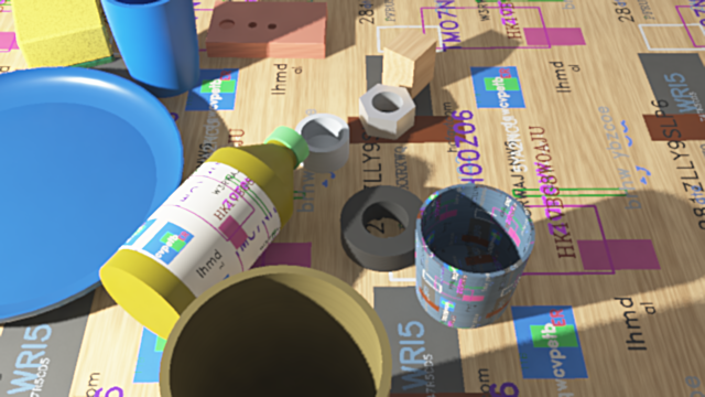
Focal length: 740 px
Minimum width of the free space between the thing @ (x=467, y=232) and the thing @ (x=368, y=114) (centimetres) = 11
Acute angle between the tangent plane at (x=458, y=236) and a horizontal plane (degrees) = 86
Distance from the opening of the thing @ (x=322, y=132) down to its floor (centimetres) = 2
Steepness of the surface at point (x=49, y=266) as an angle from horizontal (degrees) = 0
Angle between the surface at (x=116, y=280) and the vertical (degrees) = 0
